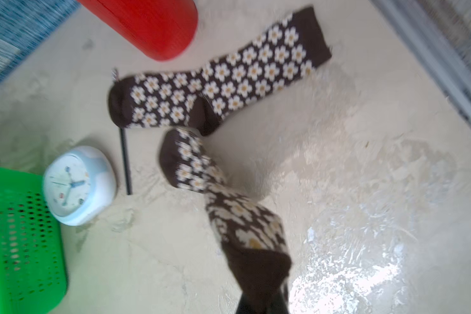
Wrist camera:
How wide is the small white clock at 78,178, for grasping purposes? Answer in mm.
106 millimetres.

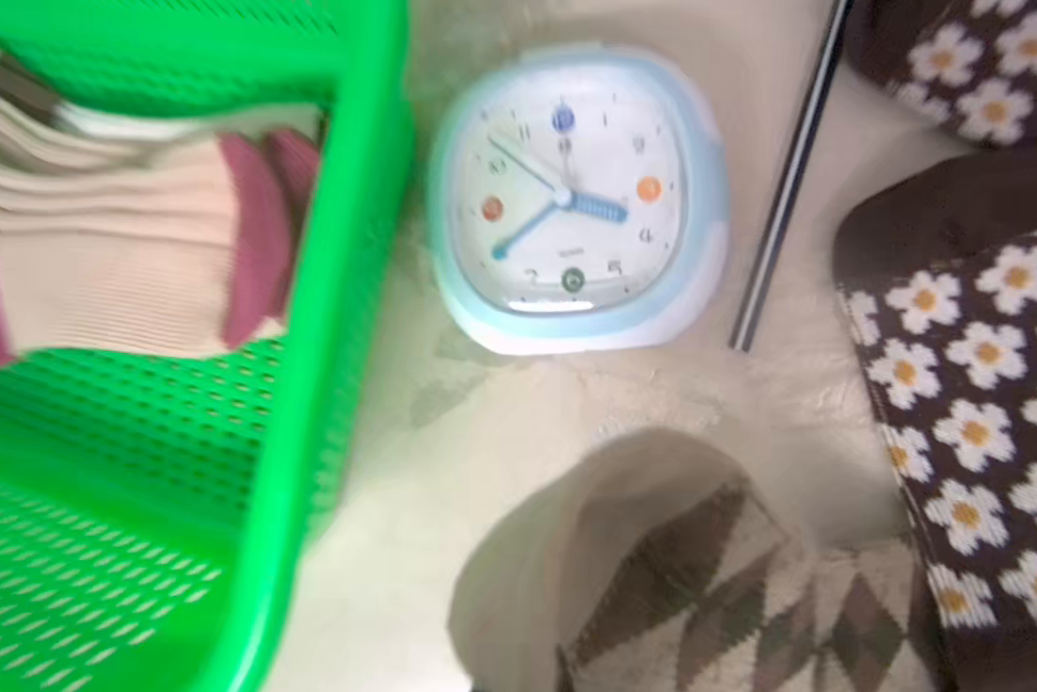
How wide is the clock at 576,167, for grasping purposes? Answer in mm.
102 millimetres.

